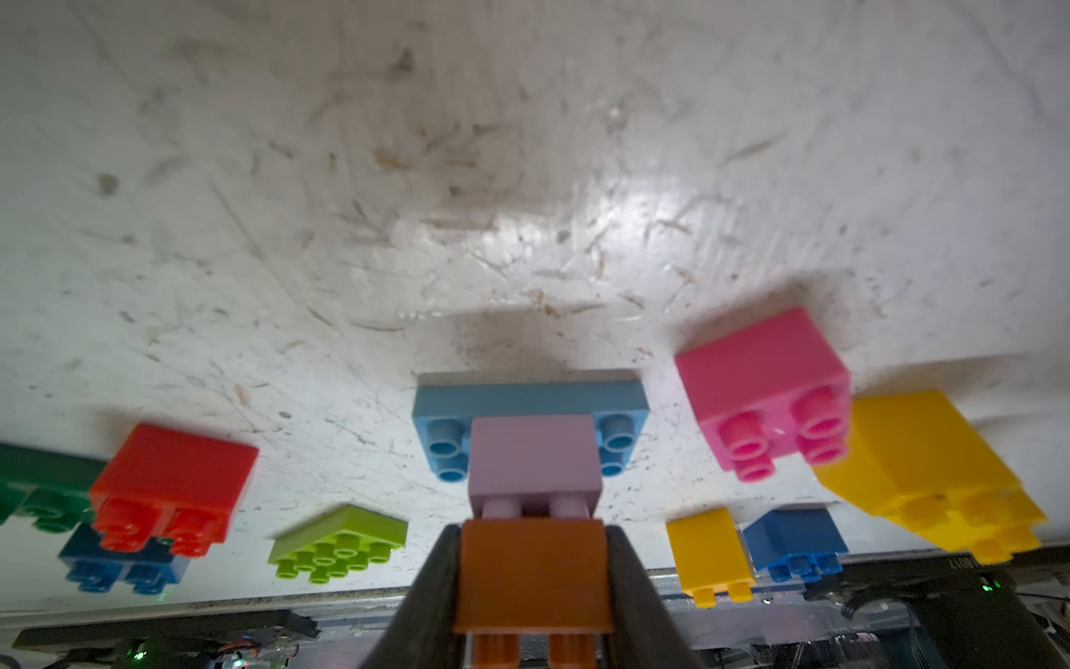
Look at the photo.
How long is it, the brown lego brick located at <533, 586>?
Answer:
2.9 cm
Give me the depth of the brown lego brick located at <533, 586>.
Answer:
7.1 cm
